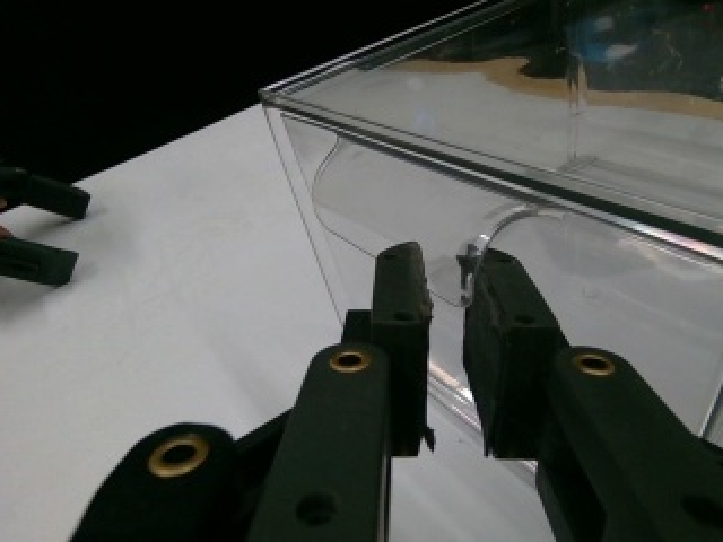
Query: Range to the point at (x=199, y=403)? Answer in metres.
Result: roughly 0.220 m
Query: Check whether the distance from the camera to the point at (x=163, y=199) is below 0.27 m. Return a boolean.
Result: false
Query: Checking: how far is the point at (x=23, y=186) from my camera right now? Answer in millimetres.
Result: roughly 377 mm
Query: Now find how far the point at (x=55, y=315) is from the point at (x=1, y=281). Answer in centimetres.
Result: roughly 8.3 cm
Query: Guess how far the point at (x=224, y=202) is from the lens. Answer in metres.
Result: roughly 0.373 m
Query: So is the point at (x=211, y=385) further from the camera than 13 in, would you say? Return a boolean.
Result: false
